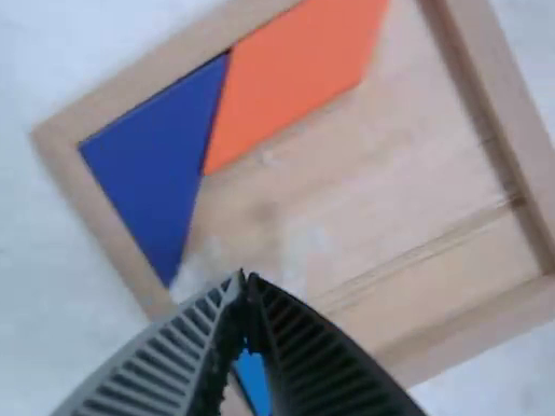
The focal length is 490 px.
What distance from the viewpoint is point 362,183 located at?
134mm

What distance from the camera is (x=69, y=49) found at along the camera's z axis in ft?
0.407

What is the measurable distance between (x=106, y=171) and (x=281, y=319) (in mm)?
61

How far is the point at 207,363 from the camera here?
9.7cm

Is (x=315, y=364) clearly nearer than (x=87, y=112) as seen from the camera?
Yes

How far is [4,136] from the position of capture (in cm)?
13.1

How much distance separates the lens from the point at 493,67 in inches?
4.94

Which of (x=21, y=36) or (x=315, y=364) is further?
(x=21, y=36)

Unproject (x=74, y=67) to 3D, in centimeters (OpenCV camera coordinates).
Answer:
(-5.3, -3.7, 12.5)

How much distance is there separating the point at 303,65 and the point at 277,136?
2.0 cm

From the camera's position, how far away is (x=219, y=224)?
13.7cm

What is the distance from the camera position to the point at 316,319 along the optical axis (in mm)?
109

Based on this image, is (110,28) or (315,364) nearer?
(315,364)

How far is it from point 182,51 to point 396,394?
0.299 ft

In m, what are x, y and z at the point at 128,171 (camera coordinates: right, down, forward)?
(-0.039, -0.010, 0.128)

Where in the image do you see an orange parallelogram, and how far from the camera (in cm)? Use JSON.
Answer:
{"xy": [300, 56], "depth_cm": 12.0}

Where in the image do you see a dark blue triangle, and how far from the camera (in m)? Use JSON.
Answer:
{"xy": [149, 174], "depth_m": 0.128}

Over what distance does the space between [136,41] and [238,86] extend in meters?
0.029

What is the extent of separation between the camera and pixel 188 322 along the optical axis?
0.344ft
